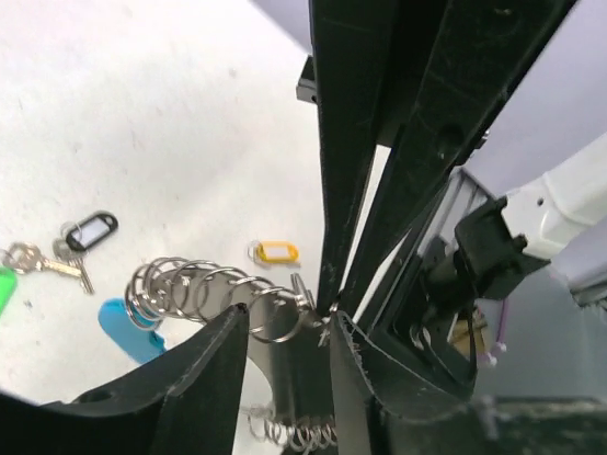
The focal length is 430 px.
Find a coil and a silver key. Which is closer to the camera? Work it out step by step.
Coil: pixel (168, 287), depth ~ 16.3 cm
Silver key: pixel (64, 252), depth ~ 34.2 cm
Comparison: 16.3 < 34.2
Closer to the camera: coil
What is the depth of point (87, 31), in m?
0.475
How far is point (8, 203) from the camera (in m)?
0.340
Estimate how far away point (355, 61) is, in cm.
11.3
